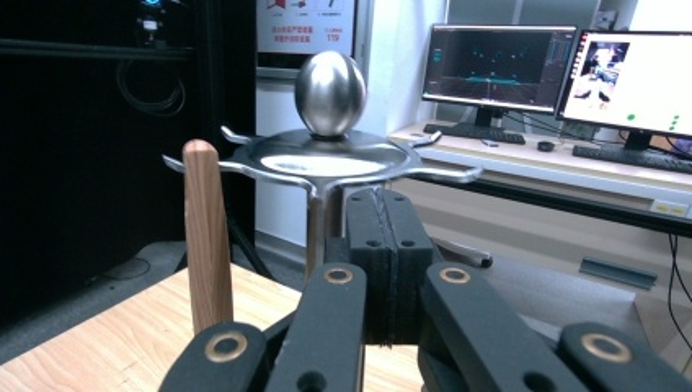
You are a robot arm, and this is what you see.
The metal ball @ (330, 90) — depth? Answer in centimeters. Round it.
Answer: 14cm
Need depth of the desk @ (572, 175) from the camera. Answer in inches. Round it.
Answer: 46in
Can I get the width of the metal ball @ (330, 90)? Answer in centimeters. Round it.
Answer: 3cm
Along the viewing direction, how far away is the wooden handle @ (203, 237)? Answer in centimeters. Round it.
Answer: 16cm
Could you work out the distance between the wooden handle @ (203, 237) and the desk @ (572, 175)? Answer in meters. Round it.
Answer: 1.31m
